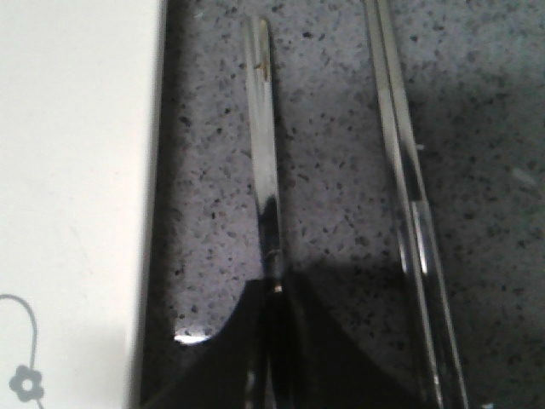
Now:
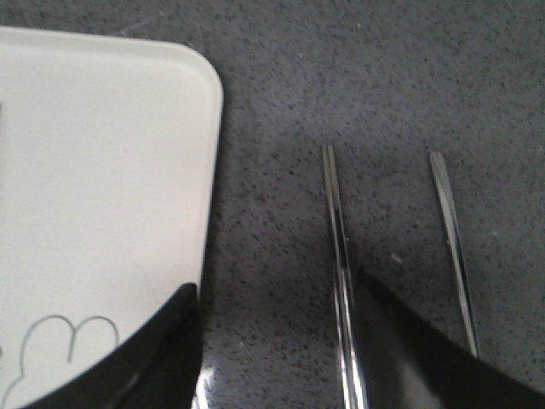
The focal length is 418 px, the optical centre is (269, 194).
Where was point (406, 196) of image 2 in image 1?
[539, 52]
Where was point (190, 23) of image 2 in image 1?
out of view
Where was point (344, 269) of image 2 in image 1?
[416, 203]
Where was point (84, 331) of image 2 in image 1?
out of view
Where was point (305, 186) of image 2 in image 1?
[333, 55]
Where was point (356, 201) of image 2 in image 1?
[434, 72]
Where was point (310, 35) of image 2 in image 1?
out of view
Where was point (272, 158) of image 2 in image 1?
[272, 13]
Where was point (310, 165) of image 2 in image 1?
[342, 16]
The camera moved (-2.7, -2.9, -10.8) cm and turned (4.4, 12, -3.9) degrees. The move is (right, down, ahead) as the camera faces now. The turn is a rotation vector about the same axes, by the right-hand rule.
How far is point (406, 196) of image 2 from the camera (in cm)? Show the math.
In image 1: (539, 52)
Lens distortion: small
Corrected for the turn = (539, 52) rotated by (-4.4, -12, 3.9) degrees = (431, 113)
Shift in y = 113 − 196 = -83 px
Pixels from centre = 113 − 194 = -81 px
Depth = (focal length × move down − pixels from centre × move ahead) / shift = (418 × (-2.9) − (-81) × (-10.8)) / (-83) = (-1212.2 − 874.8) / (-83) = -2087 / (-83) = 25.1 cm
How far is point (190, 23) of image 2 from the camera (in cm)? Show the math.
In image 1: out of view, so can't triangulate
Depth by eye ≈ 26.3 cm
